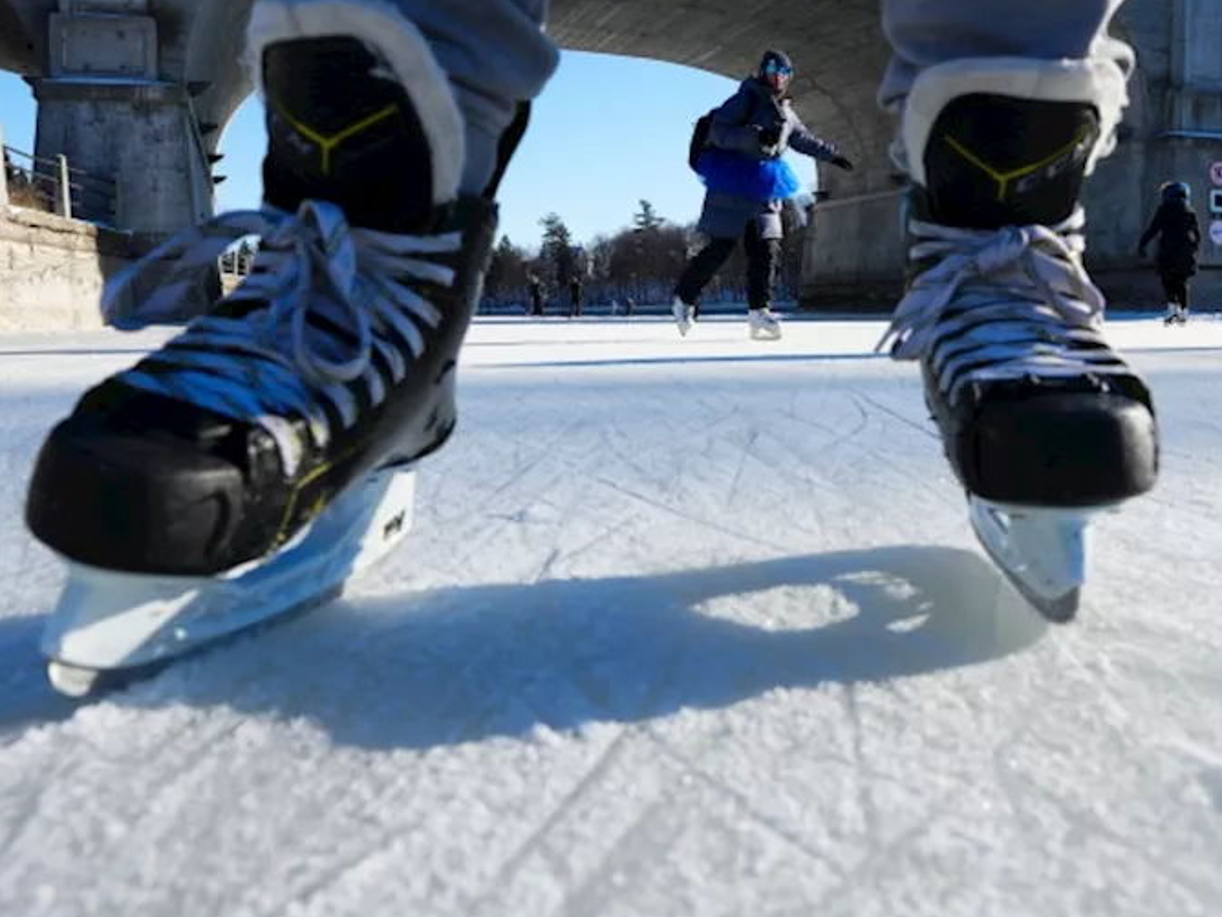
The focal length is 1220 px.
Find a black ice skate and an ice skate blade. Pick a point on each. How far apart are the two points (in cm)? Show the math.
Black ice skate: pixel (278, 359), depth ≈ 49.2 cm
Ice skate blade: pixel (220, 604), depth ≈ 47.5 cm
Offset across the image ≈ 9.6 cm
Depth offset = 49.2 - 47.5 = 1.7 cm
Distance = sqrt(offset across the image^2 + depth offset^2) = sqrt(9.6^2 + 1.7^2) = 9.7 cm
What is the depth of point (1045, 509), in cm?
48.9
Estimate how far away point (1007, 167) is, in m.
0.565
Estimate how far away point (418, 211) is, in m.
0.532
